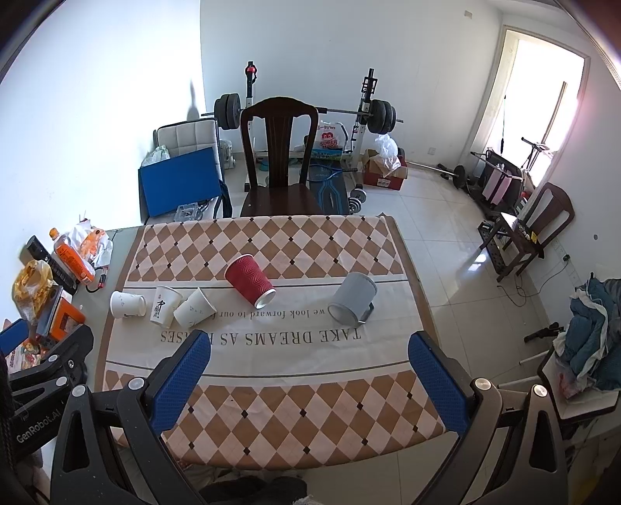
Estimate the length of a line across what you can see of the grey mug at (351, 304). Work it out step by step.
Actual size ≈ 12.5 cm
Edge pixels: (340, 323), (368, 277)
Size in pixels = √((368 - 340)² + (323 - 277)²) = 54 px
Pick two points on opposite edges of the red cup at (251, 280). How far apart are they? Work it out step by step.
Actual size ≈ 7.4 cm
Edge pixels: (239, 292), (262, 271)
Size in pixels = √((262 - 239)² + (292 - 271)²) = 31 px
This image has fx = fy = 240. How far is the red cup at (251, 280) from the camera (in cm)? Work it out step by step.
Depth = focal length × actual size / size in pixels = 240 × 7.4 / 31 = 57.3 cm
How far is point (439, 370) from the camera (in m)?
0.083
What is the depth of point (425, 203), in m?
2.138
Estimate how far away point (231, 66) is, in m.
1.581
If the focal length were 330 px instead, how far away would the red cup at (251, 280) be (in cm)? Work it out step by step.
Depth = focal length × actual size / size in pixels = 330 × 7.4 / 31 = 78.8 cm
